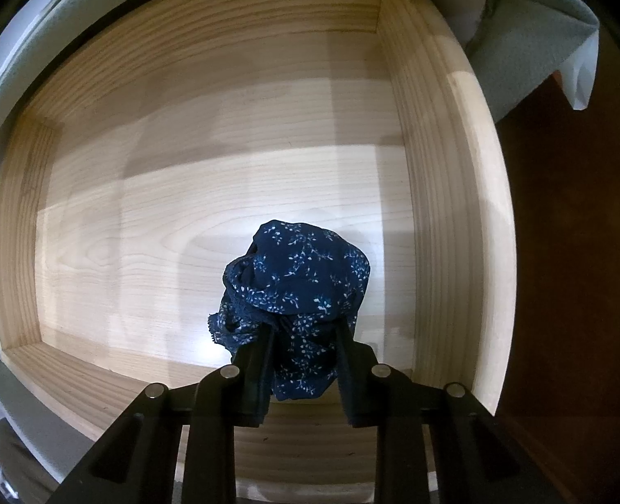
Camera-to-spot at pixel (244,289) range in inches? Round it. Relative to the camera, the spot at pixel (244,289) sits at a depth of 4in.
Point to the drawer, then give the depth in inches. (207,153), 6in
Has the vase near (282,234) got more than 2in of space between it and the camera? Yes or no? The camera can't see the vase from here.
